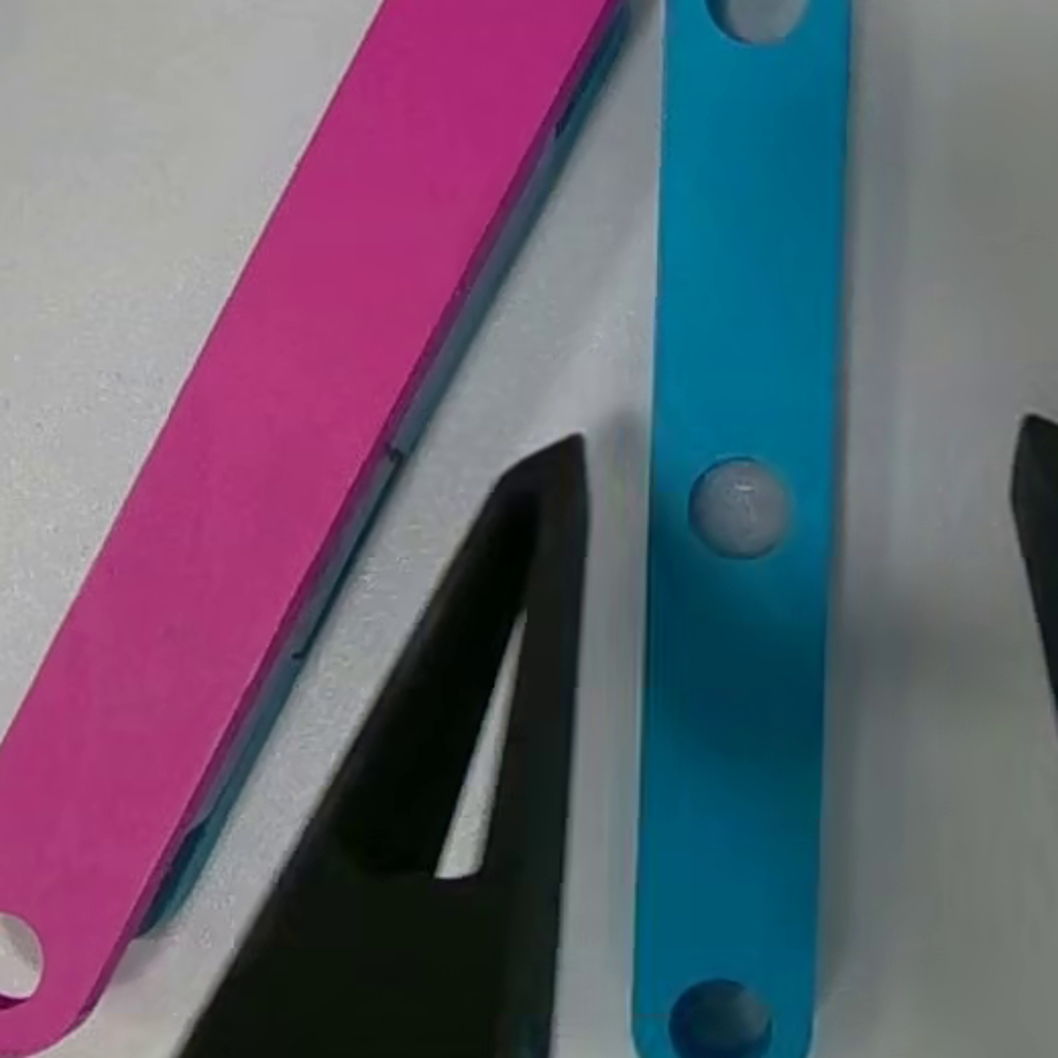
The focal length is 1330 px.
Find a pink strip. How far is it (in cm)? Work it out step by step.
Location: (283, 430)
Edge pixels: (177, 398), (377, 501)
Size in pixels = sqrt((377 - 177)**2 + (501 - 398)**2) = 225 px
Actual size ~ 2.1 cm
Depth = focal length * actual size / size in pixels = 1330 * 2.1 / 225 = 12.4 cm
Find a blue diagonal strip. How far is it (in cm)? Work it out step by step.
Location: (741, 509)
Edge pixels: (651, 503), (838, 509)
Size in pixels = sqrt((838 - 651)**2 + (509 - 503)**2) = 187 px
Actual size ~ 1.8 cm
Depth = focal length * actual size / size in pixels = 1330 * 1.8 / 187 = 12.8 cm
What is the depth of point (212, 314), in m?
0.14
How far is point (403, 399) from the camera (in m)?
0.13
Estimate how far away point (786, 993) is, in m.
0.13
